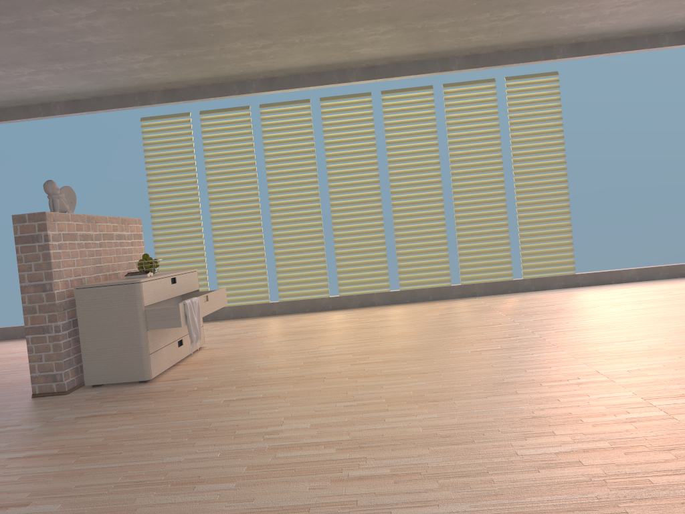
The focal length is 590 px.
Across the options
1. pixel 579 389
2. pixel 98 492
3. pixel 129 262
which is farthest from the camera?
pixel 129 262

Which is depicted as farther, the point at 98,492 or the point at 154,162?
the point at 154,162

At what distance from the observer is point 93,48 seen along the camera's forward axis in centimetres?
482

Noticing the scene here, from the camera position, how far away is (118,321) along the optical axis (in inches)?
138

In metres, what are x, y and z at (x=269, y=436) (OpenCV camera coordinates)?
(-0.28, 0.70, 2.32)

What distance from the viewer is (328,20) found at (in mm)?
4709

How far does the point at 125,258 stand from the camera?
441 cm

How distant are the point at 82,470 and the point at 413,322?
3118 mm

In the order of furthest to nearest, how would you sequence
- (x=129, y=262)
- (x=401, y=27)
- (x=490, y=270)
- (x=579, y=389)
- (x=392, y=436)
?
(x=490, y=270), (x=401, y=27), (x=129, y=262), (x=579, y=389), (x=392, y=436)

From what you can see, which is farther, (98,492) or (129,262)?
(129,262)

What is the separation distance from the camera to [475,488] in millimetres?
1677

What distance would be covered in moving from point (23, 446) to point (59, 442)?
0.15m

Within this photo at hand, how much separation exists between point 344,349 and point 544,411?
1.86 m

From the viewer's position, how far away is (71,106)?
628cm

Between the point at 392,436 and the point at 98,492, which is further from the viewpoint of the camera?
the point at 392,436

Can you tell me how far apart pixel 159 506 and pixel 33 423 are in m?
1.44

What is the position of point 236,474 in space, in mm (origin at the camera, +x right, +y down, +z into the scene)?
(-350, 716, 1957)

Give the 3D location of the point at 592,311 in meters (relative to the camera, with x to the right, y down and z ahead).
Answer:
(1.90, 0.41, 4.51)

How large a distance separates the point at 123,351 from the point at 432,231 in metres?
3.58

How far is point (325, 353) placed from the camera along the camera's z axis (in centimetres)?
388

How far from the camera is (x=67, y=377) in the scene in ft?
11.3

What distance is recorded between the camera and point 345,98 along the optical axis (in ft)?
20.2

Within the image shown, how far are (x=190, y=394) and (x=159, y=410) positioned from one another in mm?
277
